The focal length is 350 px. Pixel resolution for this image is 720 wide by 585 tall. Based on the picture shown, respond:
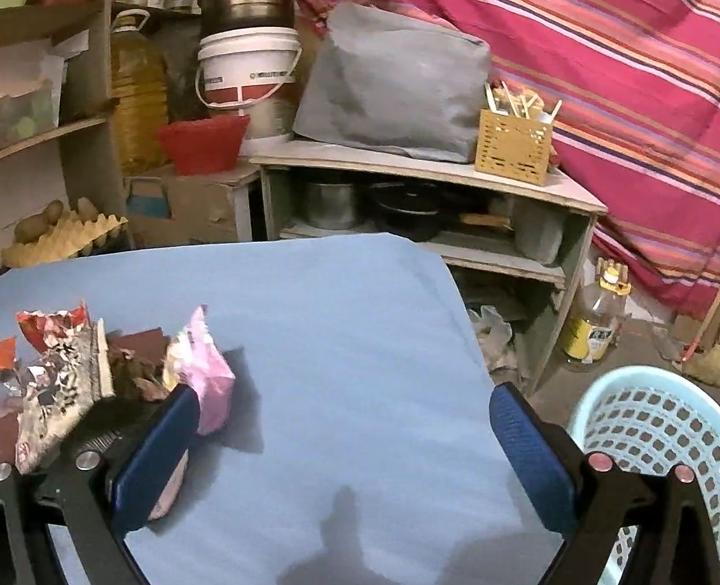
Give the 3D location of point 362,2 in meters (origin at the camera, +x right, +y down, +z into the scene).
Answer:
(0.022, -0.853, 0.782)

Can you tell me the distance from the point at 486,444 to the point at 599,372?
40.45 inches

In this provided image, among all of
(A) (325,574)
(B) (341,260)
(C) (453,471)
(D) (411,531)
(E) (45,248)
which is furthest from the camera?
(E) (45,248)

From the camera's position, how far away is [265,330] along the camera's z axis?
0.32 m

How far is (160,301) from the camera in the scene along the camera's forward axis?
350 mm

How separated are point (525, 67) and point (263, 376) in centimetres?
99.6

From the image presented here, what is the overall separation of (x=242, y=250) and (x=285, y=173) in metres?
0.43

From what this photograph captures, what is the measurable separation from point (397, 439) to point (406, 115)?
2.214 feet

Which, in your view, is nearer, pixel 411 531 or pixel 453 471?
pixel 411 531

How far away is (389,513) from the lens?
18.3 centimetres

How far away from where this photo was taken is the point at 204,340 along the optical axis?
24.2 cm

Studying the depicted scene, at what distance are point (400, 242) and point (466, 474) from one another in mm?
341

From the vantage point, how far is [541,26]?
0.68 m

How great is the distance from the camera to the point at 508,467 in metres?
0.21

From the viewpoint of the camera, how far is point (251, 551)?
6.11 inches

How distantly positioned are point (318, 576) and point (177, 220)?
751 millimetres

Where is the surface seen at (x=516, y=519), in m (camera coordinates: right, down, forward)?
(0.100, 0.142, 0.173)

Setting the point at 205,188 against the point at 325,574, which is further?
the point at 205,188

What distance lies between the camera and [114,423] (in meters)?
0.17

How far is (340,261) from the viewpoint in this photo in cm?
43.7

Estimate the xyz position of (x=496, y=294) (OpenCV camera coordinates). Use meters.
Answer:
(0.403, 0.006, 0.996)

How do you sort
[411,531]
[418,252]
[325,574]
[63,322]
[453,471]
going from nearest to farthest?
[325,574] < [411,531] < [453,471] < [63,322] < [418,252]

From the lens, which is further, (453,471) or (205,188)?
(205,188)
